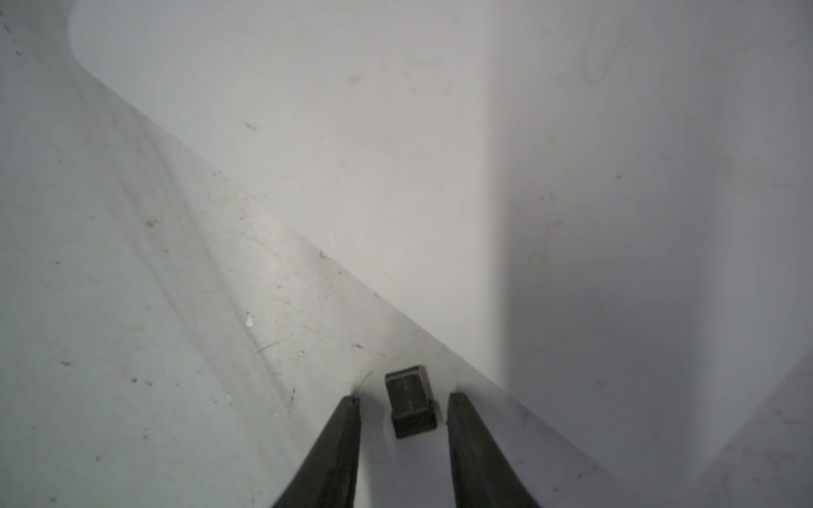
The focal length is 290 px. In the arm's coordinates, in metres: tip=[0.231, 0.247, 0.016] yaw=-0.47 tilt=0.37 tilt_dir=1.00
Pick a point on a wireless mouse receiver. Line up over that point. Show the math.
Wireless mouse receiver: pixel (412, 402)
Going straight down, the gripper lands at: (403, 410)
Error right in the image: about 0.003 m
Error up in the image: about 0.003 m
Image right, in the arm's axes = (cos(yaw), sin(yaw)) = (cos(-0.47), sin(-0.47)) = (0.892, -0.453)
Image up, in the arm's axes = (-sin(yaw), cos(yaw)) = (0.453, 0.892)
Move = error right * image right + error up * image up = 0.003 * (0.892, -0.453) + 0.003 * (0.453, 0.892) = (0.004, 0.001) m
Goal = tip + move = (0.231, 0.247) + (0.004, 0.001) = (0.235, 0.248) m
Distance to move = sqrt(0.004^2 + 0.001^2) = 0.004 m
Lined up already (within 0.02 m)? 0.004 < 0.02, so yes
